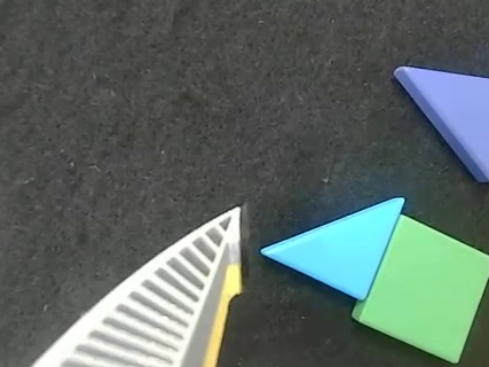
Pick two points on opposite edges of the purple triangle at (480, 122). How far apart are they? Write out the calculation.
True size ≈ 3.2 cm
Endpoints: (473, 177), (487, 78)
Size in pixels = √((487 - 473)² + (177 - 78)²) = 100 px
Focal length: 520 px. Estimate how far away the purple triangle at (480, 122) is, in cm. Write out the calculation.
Depth = focal length · true size / size in pixels = 520 · 3.2 / 100 = 16.6 cm
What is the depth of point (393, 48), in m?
0.172
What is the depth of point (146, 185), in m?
0.153
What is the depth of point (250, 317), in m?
0.155
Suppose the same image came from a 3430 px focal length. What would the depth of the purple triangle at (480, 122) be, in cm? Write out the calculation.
Depth = focal length · true size / size in pixels = 3430 · 3.2 / 100 = 109.8 cm
